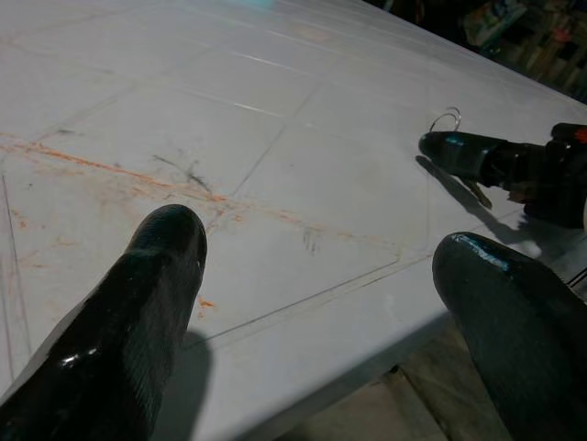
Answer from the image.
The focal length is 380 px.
Input: How much greater is the camera distance to the point at (x=190, y=177) than to the point at (x=149, y=238)? Use a full sentence.
Output: The point at (x=190, y=177) sits deeper in the scene than the point at (x=149, y=238), by 0.121 m.
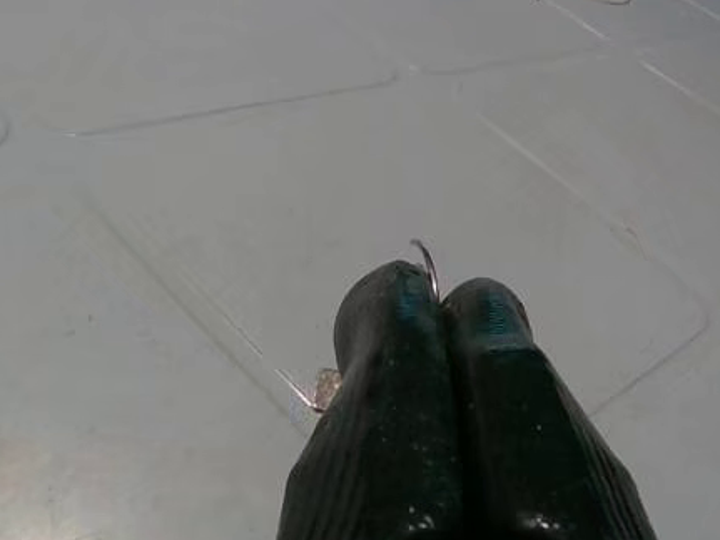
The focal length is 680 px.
Input: How much greater is the camera distance to the point at (x=64, y=29) than to the point at (x=304, y=228)? Use a full sentence.
Output: The point at (x=64, y=29) sits deeper in the scene than the point at (x=304, y=228), by 0.025 m.
